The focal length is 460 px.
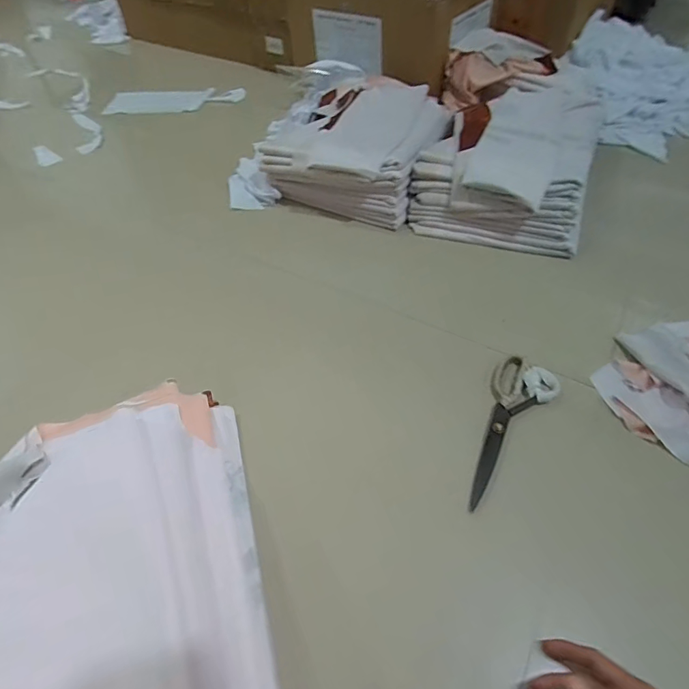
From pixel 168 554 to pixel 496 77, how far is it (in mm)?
1084

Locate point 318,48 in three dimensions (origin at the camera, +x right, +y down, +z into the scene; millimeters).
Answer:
(-67, -761, 1173)

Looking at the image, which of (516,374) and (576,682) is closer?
(576,682)

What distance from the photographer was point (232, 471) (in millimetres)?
555

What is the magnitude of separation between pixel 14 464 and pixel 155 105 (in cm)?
106.8

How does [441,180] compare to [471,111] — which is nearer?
[441,180]

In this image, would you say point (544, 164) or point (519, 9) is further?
point (519, 9)

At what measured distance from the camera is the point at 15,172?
1368 mm

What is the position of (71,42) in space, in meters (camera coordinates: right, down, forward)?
(-0.967, -1.071, 1.619)

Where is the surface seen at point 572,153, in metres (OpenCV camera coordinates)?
(0.403, -0.338, 0.809)

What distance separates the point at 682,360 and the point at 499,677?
1.513 feet

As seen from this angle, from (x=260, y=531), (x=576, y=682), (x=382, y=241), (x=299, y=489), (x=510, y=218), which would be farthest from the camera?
(x=382, y=241)

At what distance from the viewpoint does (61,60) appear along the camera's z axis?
5.309ft

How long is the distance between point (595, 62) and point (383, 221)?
28.20 inches

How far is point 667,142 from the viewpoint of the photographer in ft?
3.218

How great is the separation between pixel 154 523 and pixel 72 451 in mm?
128

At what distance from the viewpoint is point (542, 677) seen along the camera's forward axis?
42.9cm

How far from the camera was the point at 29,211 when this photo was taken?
4.595ft

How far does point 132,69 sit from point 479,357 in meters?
1.725

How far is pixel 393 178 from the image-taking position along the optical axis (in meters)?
0.809

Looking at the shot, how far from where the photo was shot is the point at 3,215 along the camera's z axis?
1.359 m

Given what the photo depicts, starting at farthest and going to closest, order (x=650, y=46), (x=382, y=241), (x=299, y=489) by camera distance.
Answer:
(x=650, y=46) → (x=382, y=241) → (x=299, y=489)

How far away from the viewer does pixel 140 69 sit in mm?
1663
